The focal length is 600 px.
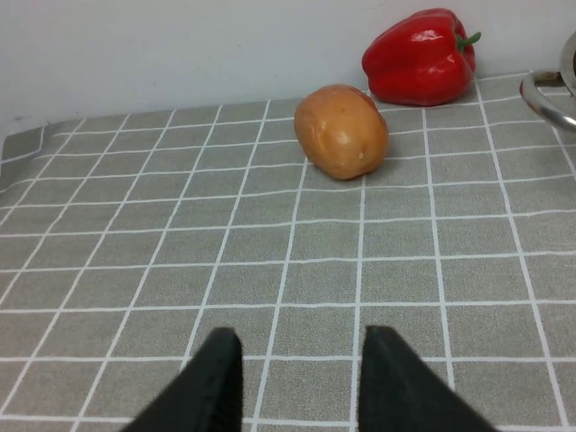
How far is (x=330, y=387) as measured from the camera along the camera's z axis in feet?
0.98

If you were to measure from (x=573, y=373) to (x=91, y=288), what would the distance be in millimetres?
283

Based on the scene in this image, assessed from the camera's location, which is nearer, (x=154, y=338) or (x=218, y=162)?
(x=154, y=338)

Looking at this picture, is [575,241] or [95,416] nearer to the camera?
[95,416]

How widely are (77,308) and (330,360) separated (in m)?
0.17

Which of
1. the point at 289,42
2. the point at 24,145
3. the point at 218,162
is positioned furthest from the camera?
the point at 24,145

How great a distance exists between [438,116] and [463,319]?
22.3cm

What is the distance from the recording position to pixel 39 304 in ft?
1.26

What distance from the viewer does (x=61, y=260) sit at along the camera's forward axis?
415 millimetres

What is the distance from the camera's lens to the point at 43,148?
1.835 feet

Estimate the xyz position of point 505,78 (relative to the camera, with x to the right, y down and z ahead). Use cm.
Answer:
(19.0, -12.0, 52.6)

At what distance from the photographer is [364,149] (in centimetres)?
41.1

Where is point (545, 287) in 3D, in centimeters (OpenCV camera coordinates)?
(14.2, 3.9, 33.1)

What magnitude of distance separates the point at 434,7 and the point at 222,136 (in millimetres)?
212

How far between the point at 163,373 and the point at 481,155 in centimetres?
27.1

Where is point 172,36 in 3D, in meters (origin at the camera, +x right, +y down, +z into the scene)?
(-0.105, -0.164, 0.550)

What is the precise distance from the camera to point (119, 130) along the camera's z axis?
0.56 m

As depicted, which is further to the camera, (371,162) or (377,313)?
(371,162)

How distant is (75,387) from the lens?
1.063 feet

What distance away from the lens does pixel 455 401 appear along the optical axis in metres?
0.09

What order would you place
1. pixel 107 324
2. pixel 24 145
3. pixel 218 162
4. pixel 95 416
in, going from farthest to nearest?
pixel 24 145
pixel 218 162
pixel 107 324
pixel 95 416

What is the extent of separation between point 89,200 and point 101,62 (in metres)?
0.17

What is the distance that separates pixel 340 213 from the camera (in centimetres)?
41.0
